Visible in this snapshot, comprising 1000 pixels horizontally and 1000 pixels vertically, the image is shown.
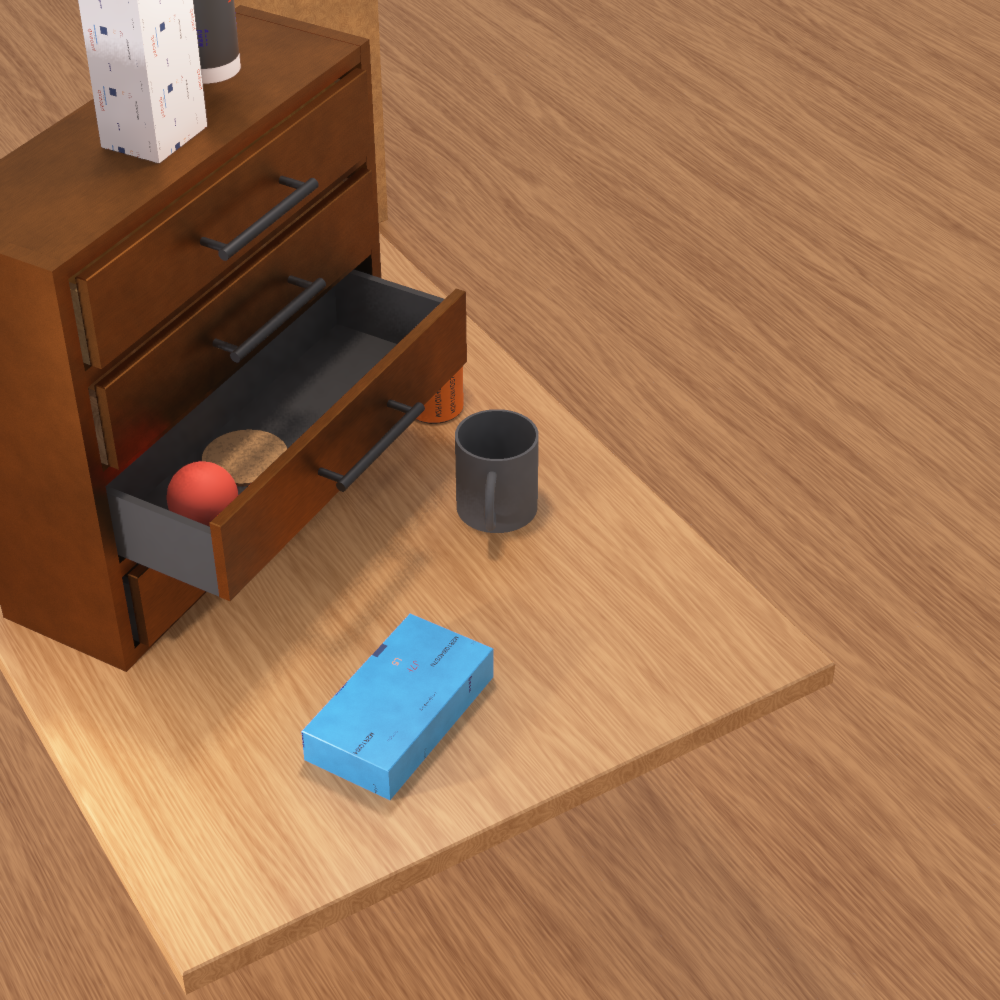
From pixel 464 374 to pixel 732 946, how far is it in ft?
2.661

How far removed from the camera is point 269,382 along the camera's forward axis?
76.21 inches

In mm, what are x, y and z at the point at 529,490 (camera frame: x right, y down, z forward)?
(31, -10, 1939)

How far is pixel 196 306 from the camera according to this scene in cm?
169.4

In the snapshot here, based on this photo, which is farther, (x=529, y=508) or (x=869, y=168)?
(x=869, y=168)

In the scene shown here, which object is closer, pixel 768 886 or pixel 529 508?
pixel 529 508

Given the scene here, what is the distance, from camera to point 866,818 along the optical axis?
2.518 meters

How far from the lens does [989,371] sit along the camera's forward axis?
3.301m

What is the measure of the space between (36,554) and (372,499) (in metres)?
0.388

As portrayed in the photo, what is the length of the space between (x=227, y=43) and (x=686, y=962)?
4.180ft

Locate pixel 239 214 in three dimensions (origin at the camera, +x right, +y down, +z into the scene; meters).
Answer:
(-0.238, -0.261, 1.696)

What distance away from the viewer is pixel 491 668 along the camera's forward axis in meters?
1.780

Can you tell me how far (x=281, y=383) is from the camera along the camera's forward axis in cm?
193.9

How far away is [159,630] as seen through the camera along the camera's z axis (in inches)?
71.10

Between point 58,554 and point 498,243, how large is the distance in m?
2.009

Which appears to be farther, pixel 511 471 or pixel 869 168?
pixel 869 168

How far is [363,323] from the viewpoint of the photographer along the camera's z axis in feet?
6.565
